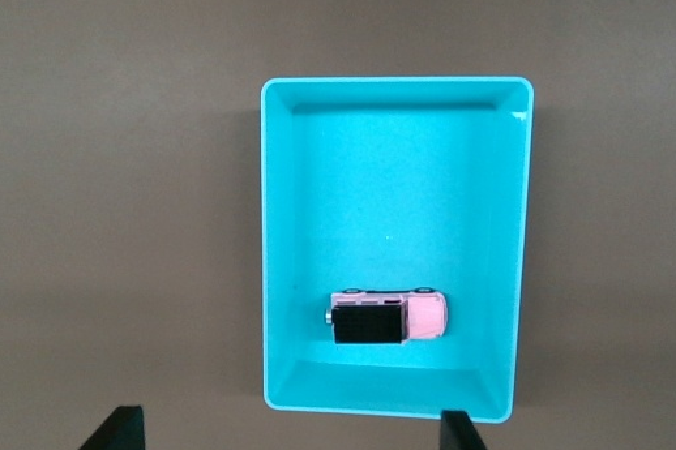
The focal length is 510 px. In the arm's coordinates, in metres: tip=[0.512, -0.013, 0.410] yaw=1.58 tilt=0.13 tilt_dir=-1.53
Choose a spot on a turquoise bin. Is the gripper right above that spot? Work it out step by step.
Turquoise bin: pixel (397, 176)
Spot straight below the gripper: (363, 245)
Offset right in the image ≈ 0.037 m
Offset up in the image ≈ 0.077 m
Image right, in the arm's axes = (cos(yaw), sin(yaw)) = (cos(1.58), sin(1.58)) = (-0.009, 1.000)
Image up, in the arm's axes = (-sin(yaw), cos(yaw)) = (-1.000, -0.009)
Move = offset right * image right + offset up * image up = 0.037 * (-0.009, 1.000) + 0.077 * (-1.000, -0.009) = (-0.077, 0.036) m
New position = tip + move = (0.512, -0.013) + (-0.077, 0.036) = (0.435, 0.023) m
Length of the move = sqrt((-0.077)^2 + 0.036^2) = 0.085 m
Lined up (within 0.02 m)? 0.085 >= 0.02, so no
